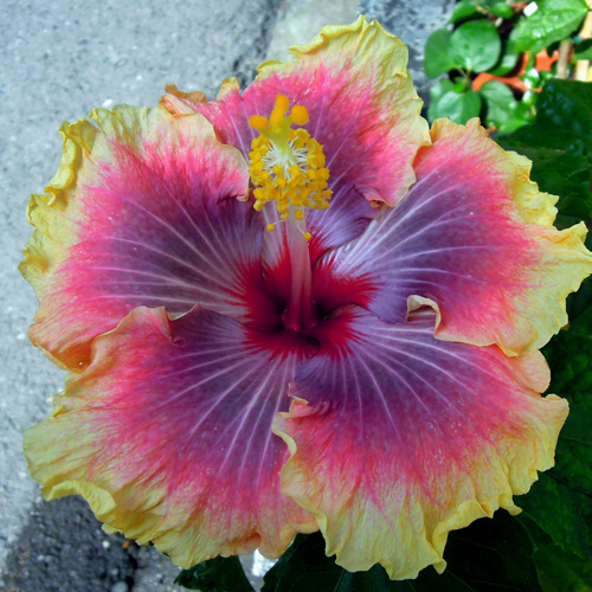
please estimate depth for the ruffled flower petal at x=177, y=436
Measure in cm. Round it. 30 centimetres
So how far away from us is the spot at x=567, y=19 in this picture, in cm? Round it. 51 centimetres
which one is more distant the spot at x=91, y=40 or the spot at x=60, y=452 the spot at x=91, y=40
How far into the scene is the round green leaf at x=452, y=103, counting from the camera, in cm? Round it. 52 centimetres
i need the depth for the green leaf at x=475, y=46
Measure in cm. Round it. 54 centimetres
